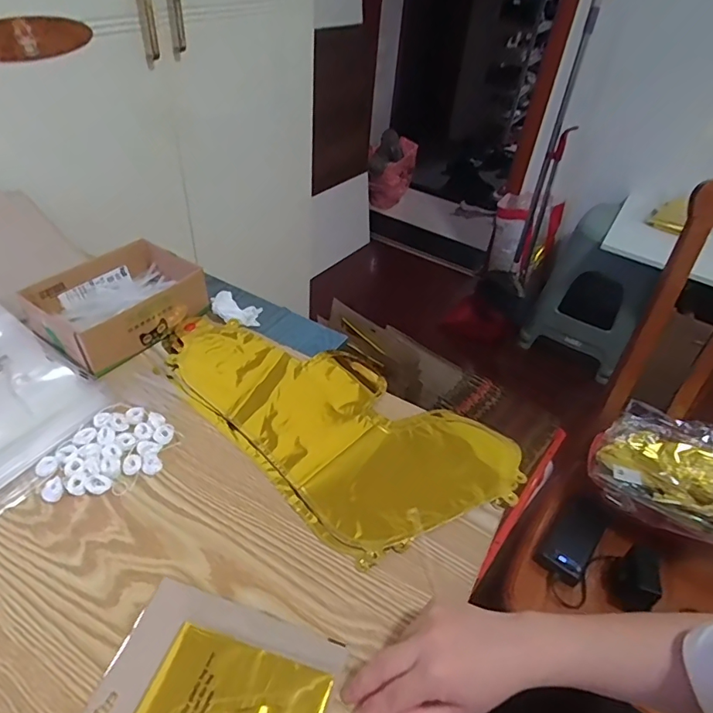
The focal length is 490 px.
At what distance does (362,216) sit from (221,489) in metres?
2.168

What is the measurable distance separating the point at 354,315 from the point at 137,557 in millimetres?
542

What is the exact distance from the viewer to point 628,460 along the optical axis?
2.938ft

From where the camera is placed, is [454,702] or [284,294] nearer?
[454,702]

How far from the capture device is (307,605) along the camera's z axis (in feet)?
1.347

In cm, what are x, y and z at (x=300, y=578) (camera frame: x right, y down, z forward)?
(-4.9, 19.6, 42.8)

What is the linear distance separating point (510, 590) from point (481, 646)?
0.488 m

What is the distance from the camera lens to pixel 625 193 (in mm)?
2219

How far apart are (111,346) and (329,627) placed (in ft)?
1.314

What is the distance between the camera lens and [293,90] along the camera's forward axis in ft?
4.107

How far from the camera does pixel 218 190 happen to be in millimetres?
1410

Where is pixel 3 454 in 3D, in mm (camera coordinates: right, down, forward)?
(-354, 98, 488)

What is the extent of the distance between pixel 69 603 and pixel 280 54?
1.235 m

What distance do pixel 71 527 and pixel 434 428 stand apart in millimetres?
380

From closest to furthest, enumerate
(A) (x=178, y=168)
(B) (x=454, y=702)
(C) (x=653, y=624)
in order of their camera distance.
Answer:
(B) (x=454, y=702) → (C) (x=653, y=624) → (A) (x=178, y=168)

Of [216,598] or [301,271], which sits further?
[301,271]

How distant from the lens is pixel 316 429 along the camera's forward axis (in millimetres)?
549

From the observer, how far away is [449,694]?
13.11 inches

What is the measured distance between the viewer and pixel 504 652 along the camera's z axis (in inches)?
13.71

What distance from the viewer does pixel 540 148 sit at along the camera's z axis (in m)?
1.836

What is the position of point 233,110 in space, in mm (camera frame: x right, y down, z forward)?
(-321, -642, 1267)

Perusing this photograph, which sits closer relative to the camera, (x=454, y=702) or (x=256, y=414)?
(x=454, y=702)

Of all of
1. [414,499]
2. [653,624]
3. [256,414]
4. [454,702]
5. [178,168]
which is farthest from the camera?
[178,168]
